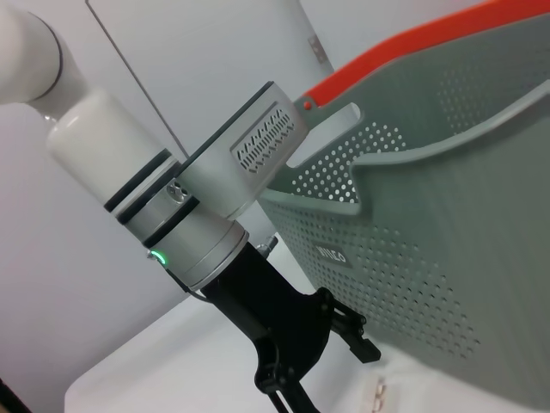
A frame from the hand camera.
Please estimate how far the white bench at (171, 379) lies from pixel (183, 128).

14.3 inches

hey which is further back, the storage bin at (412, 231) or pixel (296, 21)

pixel (296, 21)

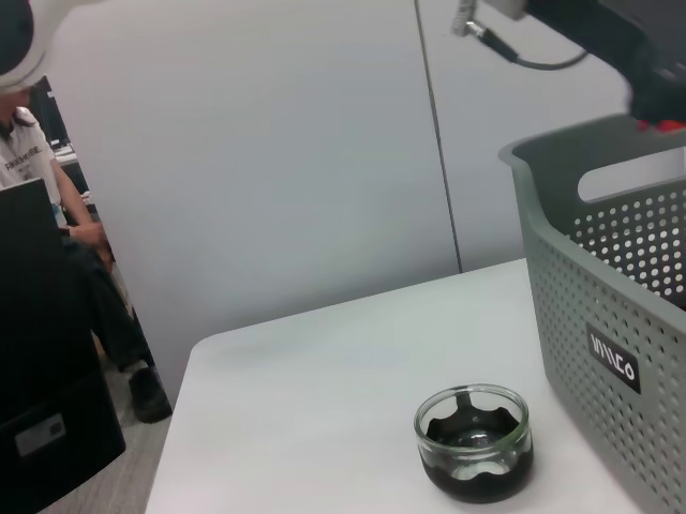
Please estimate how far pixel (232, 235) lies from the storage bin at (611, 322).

19.6 inches

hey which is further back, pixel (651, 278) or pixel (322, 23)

pixel (322, 23)

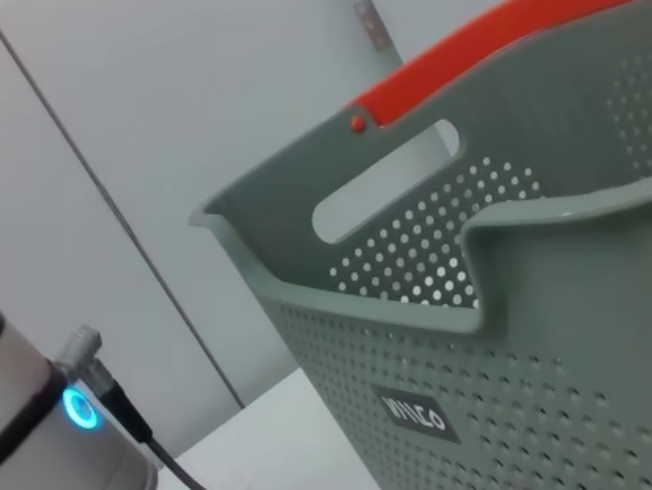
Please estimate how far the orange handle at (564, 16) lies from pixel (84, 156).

14.8 inches

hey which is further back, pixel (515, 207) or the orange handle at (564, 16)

the orange handle at (564, 16)

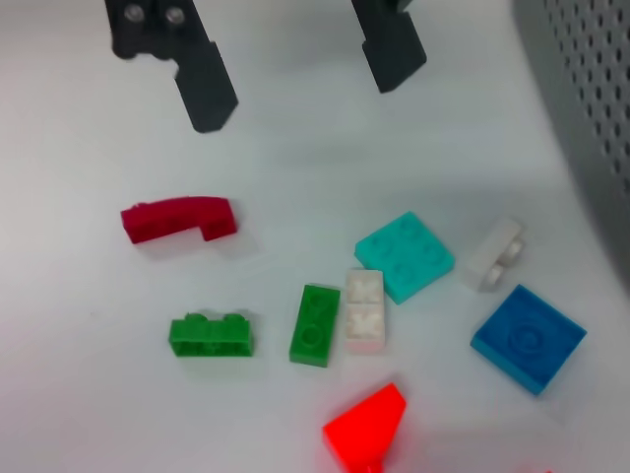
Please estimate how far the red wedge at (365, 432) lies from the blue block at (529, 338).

2.9 inches

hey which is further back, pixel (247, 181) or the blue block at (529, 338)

pixel (247, 181)

